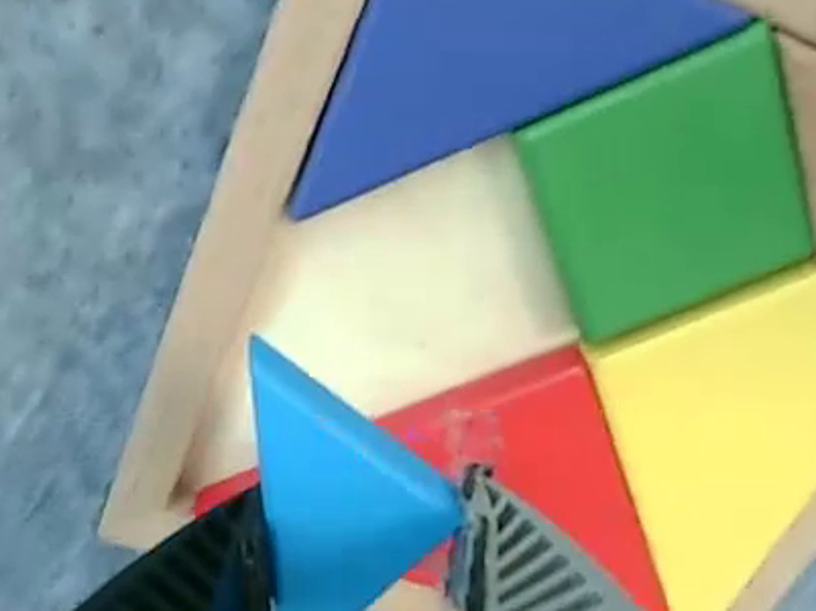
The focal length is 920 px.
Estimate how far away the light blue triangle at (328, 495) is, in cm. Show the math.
Actual size ≈ 2.4 cm
Opposite edges: (262, 504), (448, 481)
Apparent size = √((448 - 262)² + (504 - 481)²) = 187 px
Depth = focal length · actual size / apparent size = 920 · 2.4 / 187 = 11.8 cm
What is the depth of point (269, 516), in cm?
11.7
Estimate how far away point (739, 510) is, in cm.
15.7
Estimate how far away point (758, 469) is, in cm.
15.3
